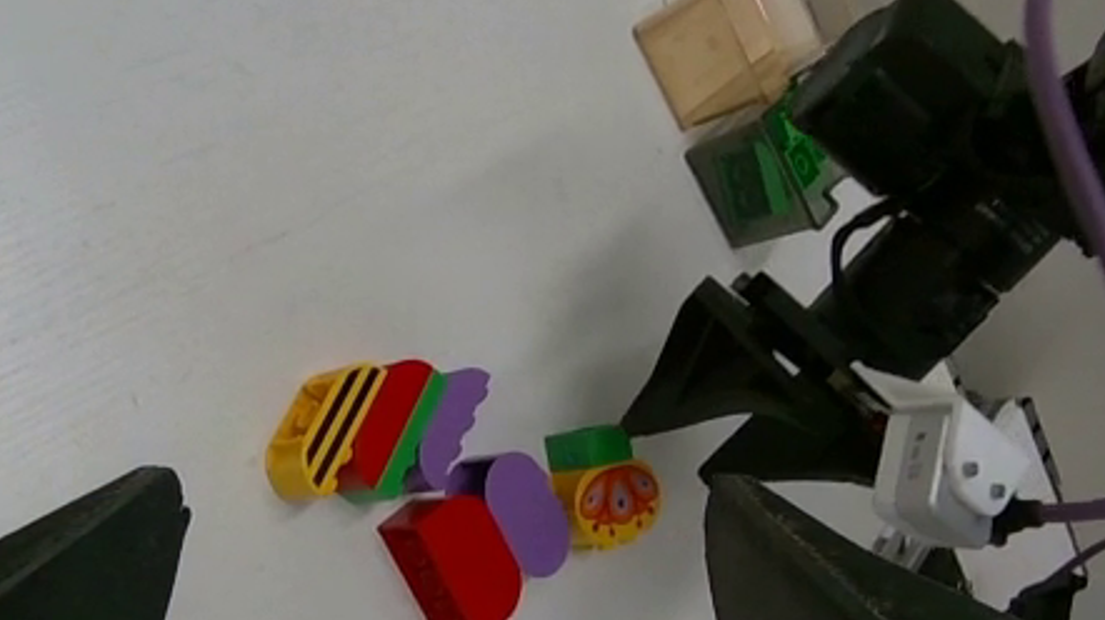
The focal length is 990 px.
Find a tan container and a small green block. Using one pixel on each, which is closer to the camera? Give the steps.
Tan container: at (723, 48), depth ≈ 57.8 cm
Small green block: at (588, 448), depth ≈ 49.8 cm
Depths: 49.8 < 57.8
Closer to the camera: small green block
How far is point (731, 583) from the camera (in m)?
0.134
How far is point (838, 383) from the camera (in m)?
0.397
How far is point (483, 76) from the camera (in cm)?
52.8
